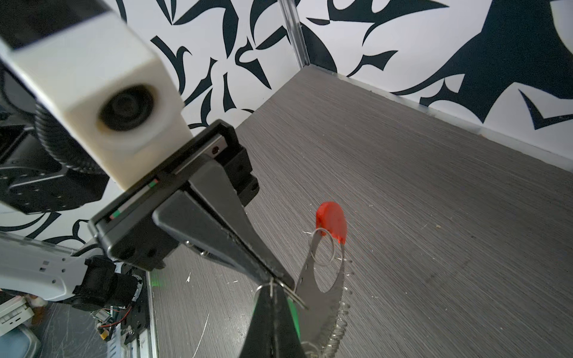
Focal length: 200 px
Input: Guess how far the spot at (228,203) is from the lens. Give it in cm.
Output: Approximately 11.2 cm.
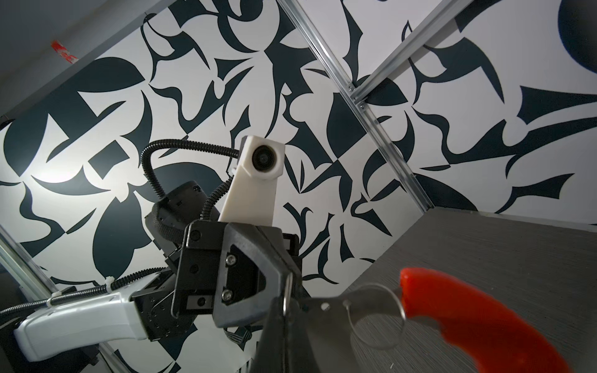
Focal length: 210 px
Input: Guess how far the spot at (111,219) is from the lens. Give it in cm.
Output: Approximately 58.3 cm.
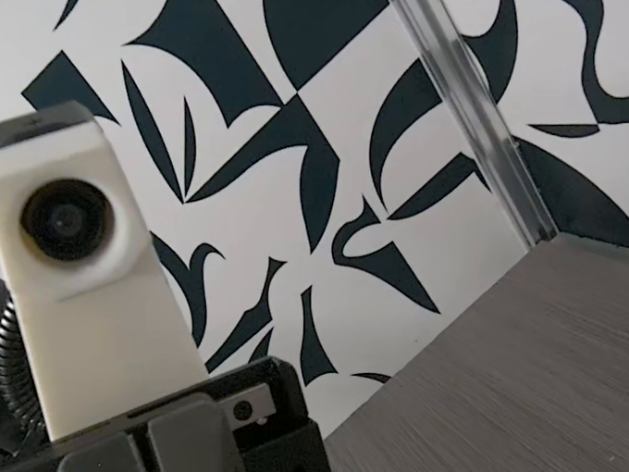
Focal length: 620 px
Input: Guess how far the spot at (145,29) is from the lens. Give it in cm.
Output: Approximately 63.1 cm.
